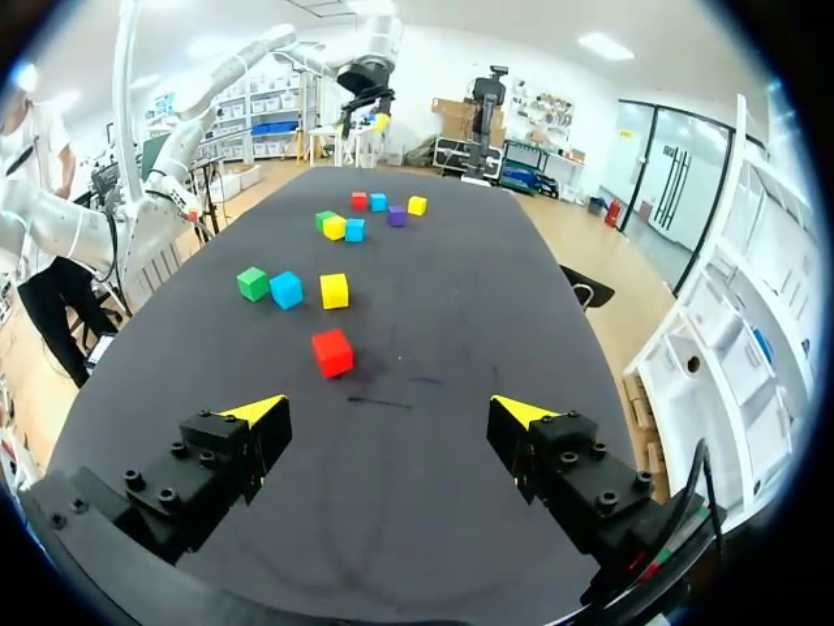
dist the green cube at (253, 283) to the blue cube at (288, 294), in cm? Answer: 5.2 cm
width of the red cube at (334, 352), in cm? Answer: 3.3 cm
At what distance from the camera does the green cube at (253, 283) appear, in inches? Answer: 12.2 in
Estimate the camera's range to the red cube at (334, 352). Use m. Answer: 0.244 m
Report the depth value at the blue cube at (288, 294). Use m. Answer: 0.310 m
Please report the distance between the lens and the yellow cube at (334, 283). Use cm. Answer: 32.0 cm
